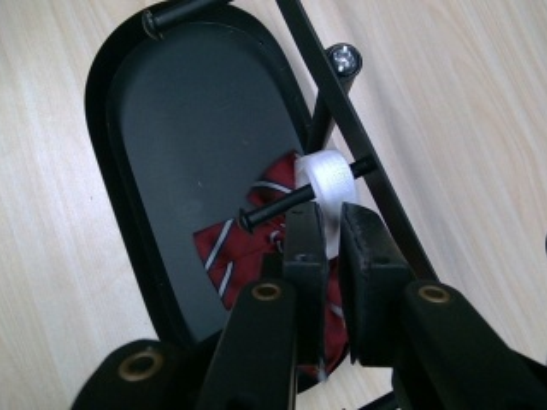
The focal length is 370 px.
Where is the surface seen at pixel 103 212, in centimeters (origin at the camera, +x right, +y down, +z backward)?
(-13.2, 0.6, -29.6)

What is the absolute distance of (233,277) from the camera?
28.5cm

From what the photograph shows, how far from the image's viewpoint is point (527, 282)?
0.933 feet

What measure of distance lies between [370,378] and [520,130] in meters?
0.235

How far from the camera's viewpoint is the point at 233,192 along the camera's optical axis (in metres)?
0.293

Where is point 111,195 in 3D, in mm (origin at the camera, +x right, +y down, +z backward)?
(-126, -7, -296)

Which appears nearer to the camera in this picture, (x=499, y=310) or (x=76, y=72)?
(x=499, y=310)

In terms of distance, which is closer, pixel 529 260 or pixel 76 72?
pixel 529 260

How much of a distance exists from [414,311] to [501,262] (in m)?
0.276

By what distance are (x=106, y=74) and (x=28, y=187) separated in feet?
0.355

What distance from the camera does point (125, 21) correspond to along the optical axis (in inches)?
11.20

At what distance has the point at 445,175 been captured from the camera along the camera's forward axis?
294 mm

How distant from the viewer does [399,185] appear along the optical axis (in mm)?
296

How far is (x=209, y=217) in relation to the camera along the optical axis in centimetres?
29.2

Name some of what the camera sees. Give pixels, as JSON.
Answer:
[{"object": "rack peg", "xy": [272, 207]}]

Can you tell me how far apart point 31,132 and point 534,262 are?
1.361 feet

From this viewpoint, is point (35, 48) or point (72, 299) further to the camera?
point (35, 48)

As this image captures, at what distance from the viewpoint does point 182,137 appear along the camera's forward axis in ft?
0.980
